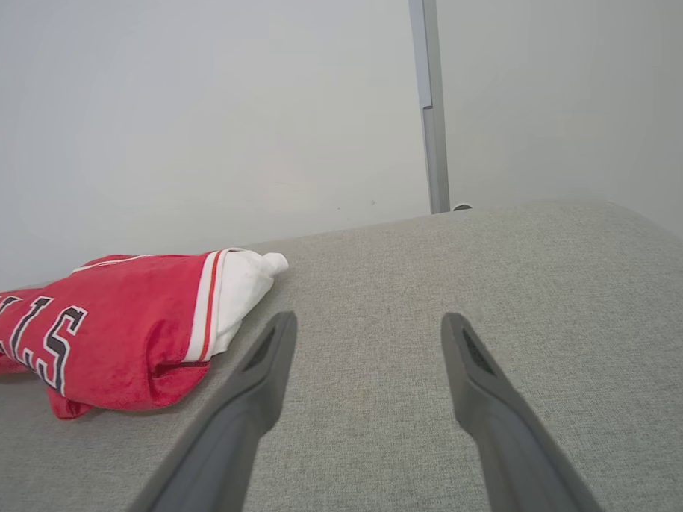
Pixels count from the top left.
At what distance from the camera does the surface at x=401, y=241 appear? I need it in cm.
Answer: about 39.8 cm
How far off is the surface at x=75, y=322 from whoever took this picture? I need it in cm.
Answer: about 26.0 cm
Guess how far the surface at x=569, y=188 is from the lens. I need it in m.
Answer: about 0.666 m
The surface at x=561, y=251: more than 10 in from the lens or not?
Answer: yes
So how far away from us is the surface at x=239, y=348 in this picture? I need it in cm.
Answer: about 29.1 cm
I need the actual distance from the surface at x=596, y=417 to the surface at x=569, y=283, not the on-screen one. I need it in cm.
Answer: about 12.5 cm
